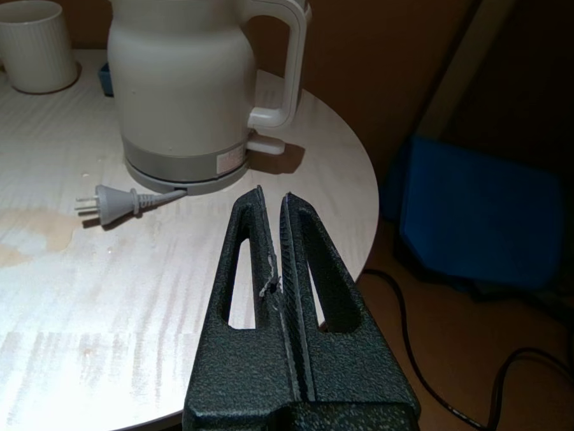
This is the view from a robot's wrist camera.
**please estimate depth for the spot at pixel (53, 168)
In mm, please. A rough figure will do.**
approximately 427 mm

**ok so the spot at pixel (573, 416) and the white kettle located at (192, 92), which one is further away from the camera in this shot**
the spot at pixel (573, 416)

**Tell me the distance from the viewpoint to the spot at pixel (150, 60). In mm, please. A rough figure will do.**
approximately 308 mm

